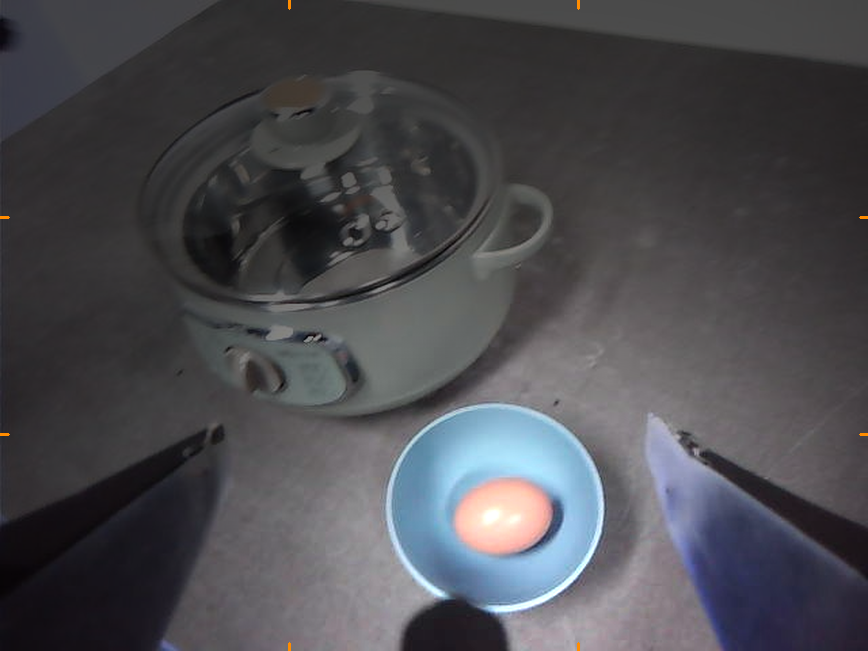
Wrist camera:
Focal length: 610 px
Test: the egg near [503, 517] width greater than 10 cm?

no

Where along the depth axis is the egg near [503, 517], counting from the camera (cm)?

35.4

